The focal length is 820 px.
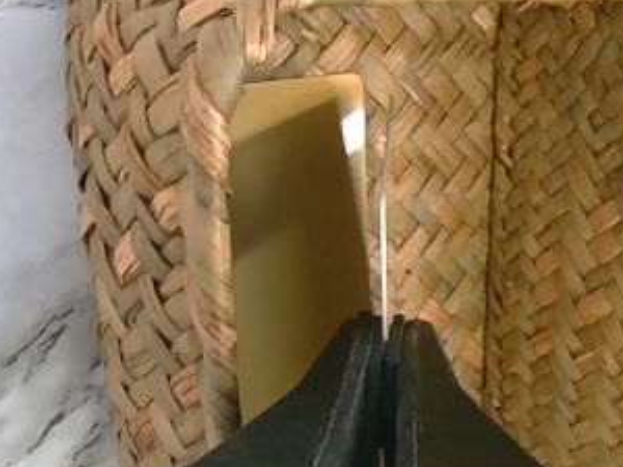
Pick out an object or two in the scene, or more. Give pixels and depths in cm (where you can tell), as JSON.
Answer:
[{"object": "wicker basket", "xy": [586, 142], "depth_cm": 16.5}, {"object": "thin credit card", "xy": [383, 227]}, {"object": "tan-gold card", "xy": [291, 248], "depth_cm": 16.3}]

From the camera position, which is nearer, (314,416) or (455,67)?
(314,416)

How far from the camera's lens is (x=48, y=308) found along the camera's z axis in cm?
16.0

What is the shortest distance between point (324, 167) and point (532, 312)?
0.206 ft

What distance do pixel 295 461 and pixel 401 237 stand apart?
4.37 inches

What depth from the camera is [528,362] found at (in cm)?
19.1

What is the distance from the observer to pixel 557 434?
0.185 m

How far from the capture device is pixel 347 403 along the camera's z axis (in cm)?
10.0

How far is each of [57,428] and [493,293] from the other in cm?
10.3

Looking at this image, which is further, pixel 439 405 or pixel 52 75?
pixel 52 75

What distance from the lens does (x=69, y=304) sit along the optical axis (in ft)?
0.529

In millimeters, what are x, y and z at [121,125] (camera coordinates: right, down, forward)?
(-28, -16, 126)

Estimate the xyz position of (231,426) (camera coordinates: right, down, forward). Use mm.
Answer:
(-11, 27, 114)

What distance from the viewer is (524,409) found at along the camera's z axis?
0.194 metres

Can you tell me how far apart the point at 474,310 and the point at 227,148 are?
11.8cm

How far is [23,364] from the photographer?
0.525ft

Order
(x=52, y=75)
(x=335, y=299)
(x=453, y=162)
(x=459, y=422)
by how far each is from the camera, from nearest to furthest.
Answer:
(x=459, y=422), (x=52, y=75), (x=335, y=299), (x=453, y=162)

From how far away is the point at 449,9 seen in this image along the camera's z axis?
179 millimetres
